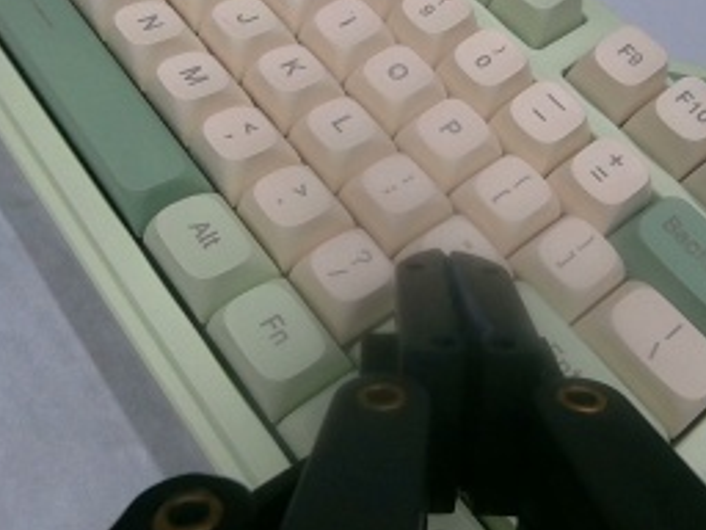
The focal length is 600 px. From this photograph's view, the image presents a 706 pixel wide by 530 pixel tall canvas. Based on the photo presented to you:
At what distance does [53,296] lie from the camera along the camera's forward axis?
0.451 feet

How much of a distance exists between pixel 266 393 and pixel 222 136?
5.4 centimetres

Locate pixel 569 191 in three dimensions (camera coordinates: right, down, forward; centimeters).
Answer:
(4.5, -1.5, 12.3)

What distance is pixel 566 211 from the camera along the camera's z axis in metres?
0.125

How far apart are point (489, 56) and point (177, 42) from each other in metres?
0.070

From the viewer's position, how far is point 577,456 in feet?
0.199

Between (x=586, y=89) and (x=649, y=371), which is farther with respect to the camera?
(x=586, y=89)

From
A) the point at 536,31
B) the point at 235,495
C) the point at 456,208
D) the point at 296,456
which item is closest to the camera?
the point at 235,495

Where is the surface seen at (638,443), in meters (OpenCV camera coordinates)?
(0.031, 0.019, 0.062)

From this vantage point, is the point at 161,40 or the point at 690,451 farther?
the point at 161,40

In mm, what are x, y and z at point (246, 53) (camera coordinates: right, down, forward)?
(-24, -47, 139)

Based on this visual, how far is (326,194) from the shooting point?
12.1 cm

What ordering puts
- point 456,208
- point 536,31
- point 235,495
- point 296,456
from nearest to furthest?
1. point 235,495
2. point 296,456
3. point 456,208
4. point 536,31

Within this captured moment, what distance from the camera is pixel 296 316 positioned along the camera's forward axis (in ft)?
0.356

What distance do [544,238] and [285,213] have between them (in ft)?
0.168

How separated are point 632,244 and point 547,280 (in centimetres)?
2.0

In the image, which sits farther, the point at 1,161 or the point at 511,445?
the point at 1,161

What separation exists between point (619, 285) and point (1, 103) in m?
0.138

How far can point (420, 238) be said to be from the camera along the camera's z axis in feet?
0.385

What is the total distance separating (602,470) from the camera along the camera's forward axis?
59 mm

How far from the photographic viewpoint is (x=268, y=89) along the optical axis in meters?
0.134

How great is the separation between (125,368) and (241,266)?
0.130 feet

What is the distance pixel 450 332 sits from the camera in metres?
0.079
